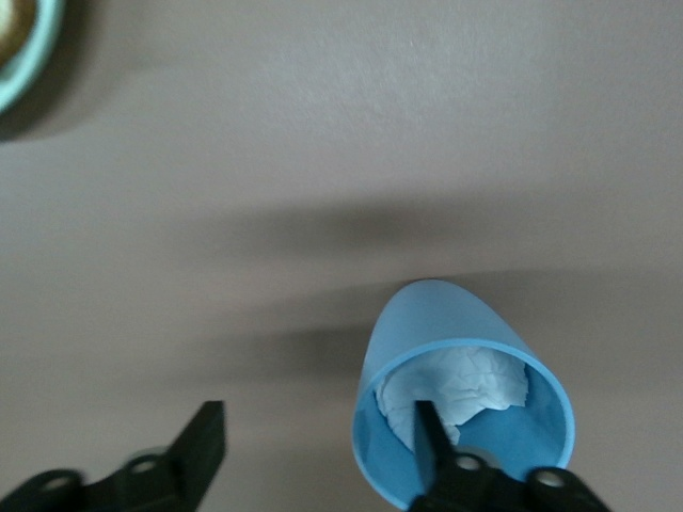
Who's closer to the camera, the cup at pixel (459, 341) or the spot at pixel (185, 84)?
The cup at pixel (459, 341)
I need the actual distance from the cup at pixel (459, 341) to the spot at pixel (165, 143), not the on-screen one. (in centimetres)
About 19.1 centimetres
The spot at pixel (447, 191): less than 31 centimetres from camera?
Yes
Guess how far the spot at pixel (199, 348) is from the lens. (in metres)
About 0.265 metres
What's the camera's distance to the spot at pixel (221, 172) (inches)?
About 9.2 inches
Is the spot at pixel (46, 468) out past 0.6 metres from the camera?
No
